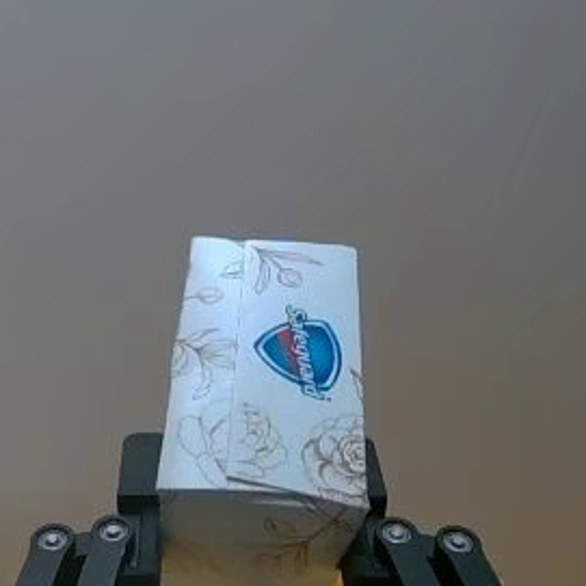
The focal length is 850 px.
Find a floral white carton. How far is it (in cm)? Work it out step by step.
Position in the image: (262, 463)
Endpoints: (165, 441), (364, 441)
Span in pixels = 364 - 165 = 199 px
Physical span ~ 3.6 cm
Depth = focal length * physical span / span in pixels = 850 * 3.6 / 199 = 15.4 cm
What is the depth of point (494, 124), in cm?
34.0
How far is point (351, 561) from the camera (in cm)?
15.5
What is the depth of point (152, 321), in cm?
38.9
